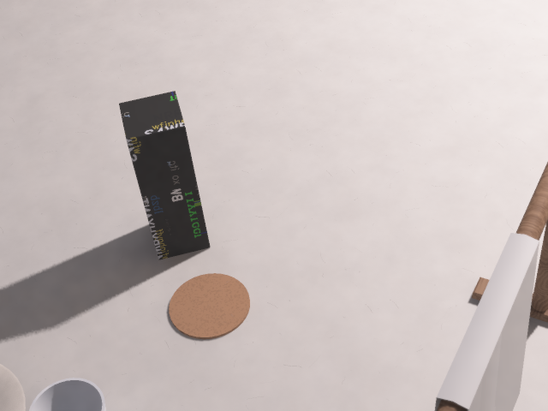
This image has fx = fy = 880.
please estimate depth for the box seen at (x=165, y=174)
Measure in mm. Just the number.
1088
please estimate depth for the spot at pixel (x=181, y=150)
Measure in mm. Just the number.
1068
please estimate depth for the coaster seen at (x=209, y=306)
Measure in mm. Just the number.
1118
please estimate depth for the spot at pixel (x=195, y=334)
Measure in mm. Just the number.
1088
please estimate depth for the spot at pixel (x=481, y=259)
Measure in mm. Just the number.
1138
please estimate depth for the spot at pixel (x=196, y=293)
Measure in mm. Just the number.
1135
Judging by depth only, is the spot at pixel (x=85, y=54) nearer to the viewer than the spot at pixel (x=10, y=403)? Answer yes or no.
No
